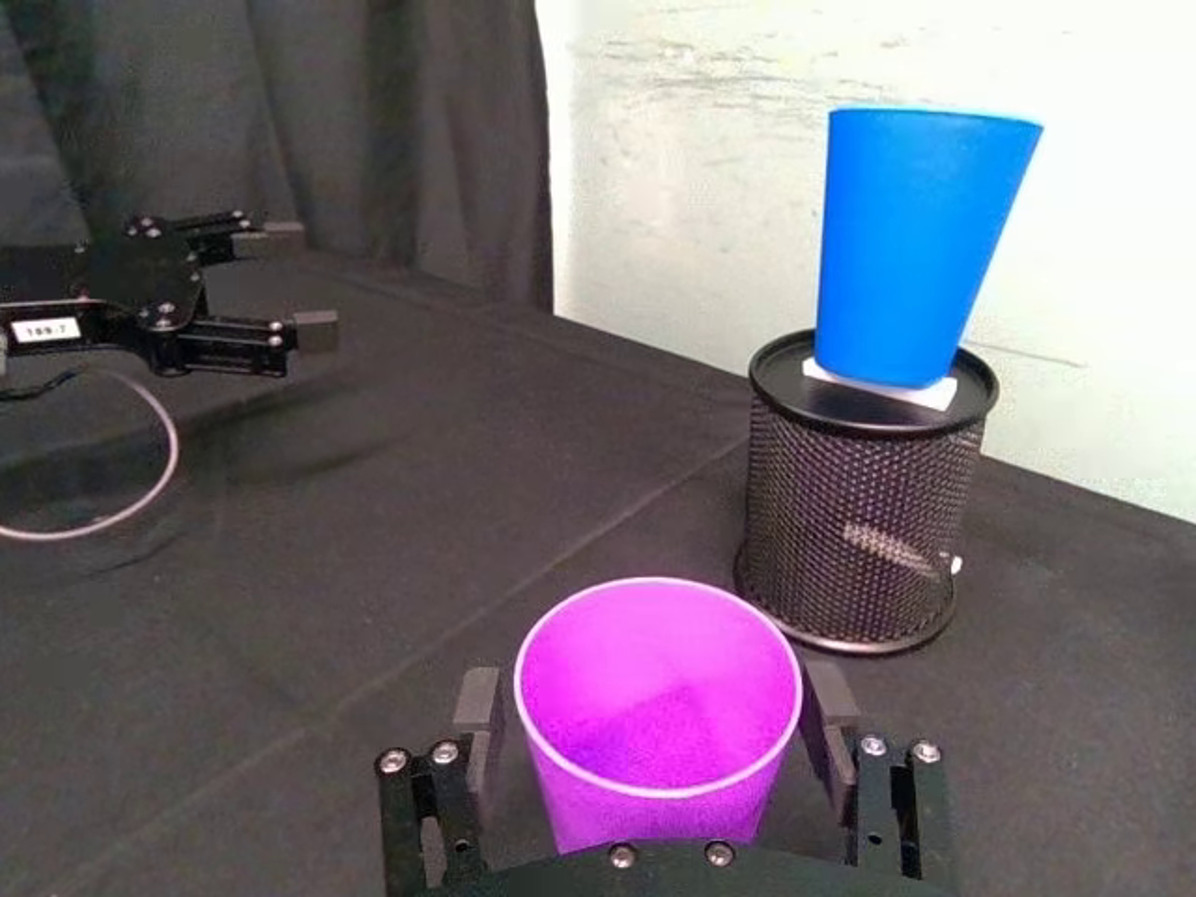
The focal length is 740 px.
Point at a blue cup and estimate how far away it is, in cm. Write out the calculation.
Pixel: (924, 182)
Edges: (913, 388), (936, 110)
Size in pixels = √((936 − 913)² + (388 − 110)²) = 279 px
Actual size ≈ 8.3 cm
Depth = focal length × actual size ÷ size in pixels = 740 × 8.3 ÷ 279 = 22.0 cm
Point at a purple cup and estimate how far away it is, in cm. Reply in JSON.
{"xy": [658, 686], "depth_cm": 17.0}
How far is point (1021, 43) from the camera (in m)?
0.56
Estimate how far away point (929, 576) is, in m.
0.27
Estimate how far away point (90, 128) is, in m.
0.64
